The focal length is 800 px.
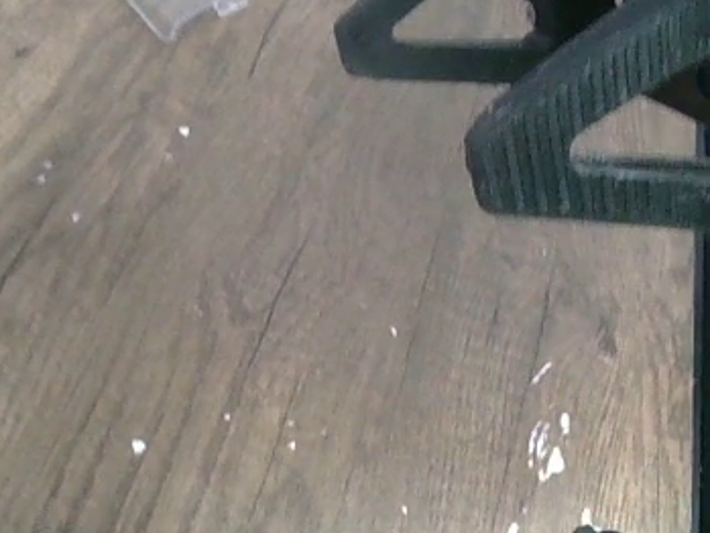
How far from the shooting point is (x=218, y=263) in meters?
0.341

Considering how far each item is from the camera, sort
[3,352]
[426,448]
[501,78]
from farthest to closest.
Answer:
1. [426,448]
2. [3,352]
3. [501,78]

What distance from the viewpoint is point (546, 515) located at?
32.0cm

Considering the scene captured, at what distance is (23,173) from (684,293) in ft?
1.055

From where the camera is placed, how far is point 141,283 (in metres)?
0.326

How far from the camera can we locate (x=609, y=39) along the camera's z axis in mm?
120

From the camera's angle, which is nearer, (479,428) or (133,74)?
(479,428)

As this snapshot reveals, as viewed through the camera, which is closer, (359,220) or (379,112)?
(359,220)

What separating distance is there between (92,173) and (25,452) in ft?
0.422

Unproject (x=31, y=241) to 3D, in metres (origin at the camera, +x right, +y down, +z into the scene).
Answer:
(-0.133, -0.010, 0.323)

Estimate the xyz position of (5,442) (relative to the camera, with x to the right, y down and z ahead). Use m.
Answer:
(-0.125, 0.063, 0.277)

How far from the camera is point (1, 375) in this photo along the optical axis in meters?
0.290

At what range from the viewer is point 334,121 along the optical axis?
405 mm

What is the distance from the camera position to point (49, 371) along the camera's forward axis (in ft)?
0.970

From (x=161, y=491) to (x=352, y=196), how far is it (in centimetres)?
16.6

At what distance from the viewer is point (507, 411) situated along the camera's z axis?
0.342 meters

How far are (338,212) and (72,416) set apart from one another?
15.2cm

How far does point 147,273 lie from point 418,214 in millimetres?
133

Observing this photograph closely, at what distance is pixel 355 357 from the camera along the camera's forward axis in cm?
33.5

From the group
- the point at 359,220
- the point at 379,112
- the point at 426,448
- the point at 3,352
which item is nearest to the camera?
the point at 3,352

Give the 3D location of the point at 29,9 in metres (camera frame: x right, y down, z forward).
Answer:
(-0.161, -0.127, 0.390)
